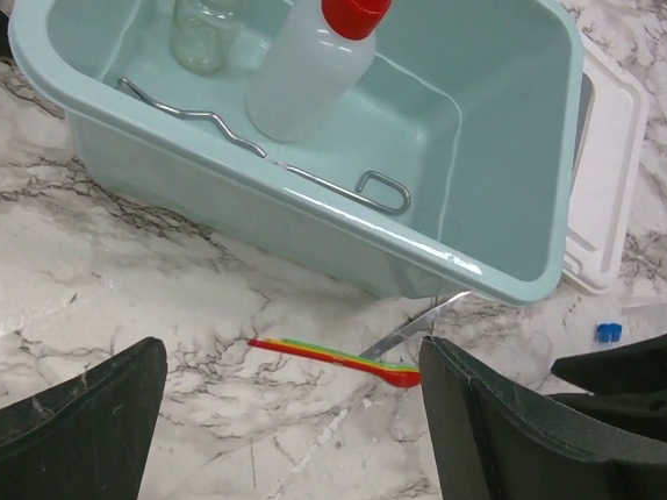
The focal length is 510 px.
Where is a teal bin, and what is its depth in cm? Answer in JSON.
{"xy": [457, 115], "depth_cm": 41.9}
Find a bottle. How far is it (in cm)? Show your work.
Location: (316, 63)
Edge pixels: (276, 38), (355, 83)
Span in pixels = sqrt((355 - 276)^2 + (83 - 38)^2) = 91 px
Real span ≈ 5.6 cm
Distance from the camera = focal length * real span / span in pixels = 510 * 5.6 / 91 = 31.4 cm
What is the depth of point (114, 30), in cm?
29.1
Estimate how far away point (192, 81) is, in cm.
36.6
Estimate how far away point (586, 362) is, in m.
0.340
